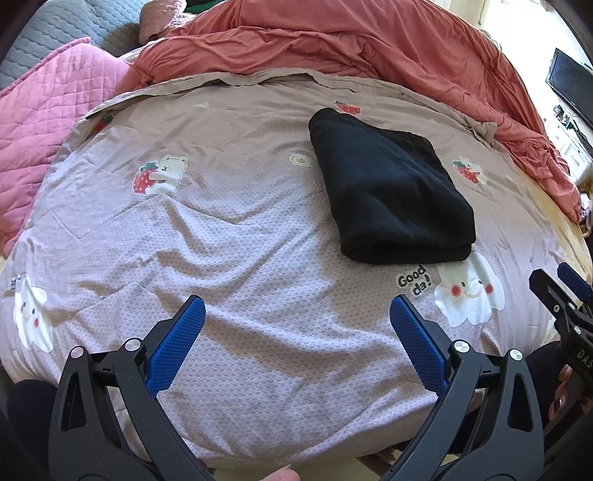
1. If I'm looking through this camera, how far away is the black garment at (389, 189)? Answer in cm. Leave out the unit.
21.7
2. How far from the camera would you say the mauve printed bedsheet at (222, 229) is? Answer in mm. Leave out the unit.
236
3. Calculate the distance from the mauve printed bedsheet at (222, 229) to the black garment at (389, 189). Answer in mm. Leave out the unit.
180
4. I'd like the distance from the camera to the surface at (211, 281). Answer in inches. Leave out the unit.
7.8
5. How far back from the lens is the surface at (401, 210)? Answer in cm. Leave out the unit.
21.8
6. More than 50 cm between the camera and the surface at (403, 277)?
No
